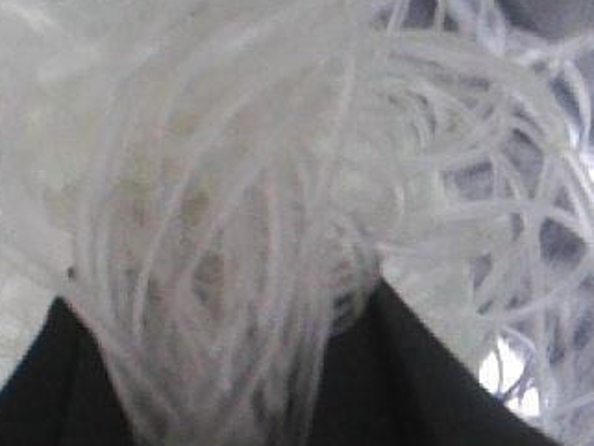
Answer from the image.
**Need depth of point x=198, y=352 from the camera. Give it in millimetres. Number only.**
98

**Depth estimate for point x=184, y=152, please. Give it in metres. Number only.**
0.114

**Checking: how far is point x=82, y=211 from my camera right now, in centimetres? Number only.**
11.0

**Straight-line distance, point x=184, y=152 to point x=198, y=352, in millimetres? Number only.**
28

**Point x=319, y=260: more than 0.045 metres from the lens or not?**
yes

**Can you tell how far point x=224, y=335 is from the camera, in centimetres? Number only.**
10.0

